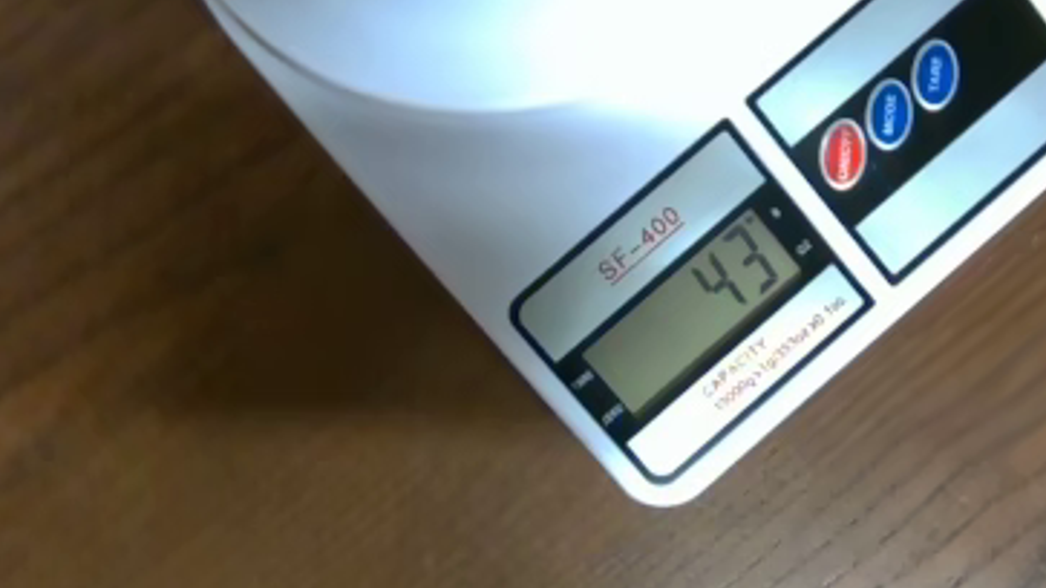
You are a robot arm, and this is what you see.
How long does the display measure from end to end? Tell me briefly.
Somewhere around 51 millimetres.
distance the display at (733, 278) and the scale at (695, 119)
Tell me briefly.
Close to 37 millimetres.
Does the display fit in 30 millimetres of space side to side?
Yes.
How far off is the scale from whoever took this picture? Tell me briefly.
213 millimetres from the camera.
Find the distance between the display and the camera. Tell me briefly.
217 millimetres.
